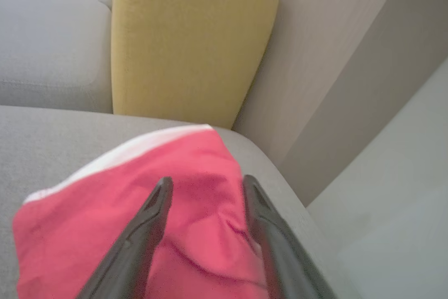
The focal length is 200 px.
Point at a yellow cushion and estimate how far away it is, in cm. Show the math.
Location: (187, 58)
Opposite edges: (110, 64), (259, 64)
Size in pixels = 259 − 110 = 149 px
Physical size ≈ 31.3 cm
Depth = focal length × physical size ÷ size in pixels = 200 × 31.3 ÷ 149 = 42.0 cm
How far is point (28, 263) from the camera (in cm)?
12.2
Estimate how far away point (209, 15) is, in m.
0.350
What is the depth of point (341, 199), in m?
0.530
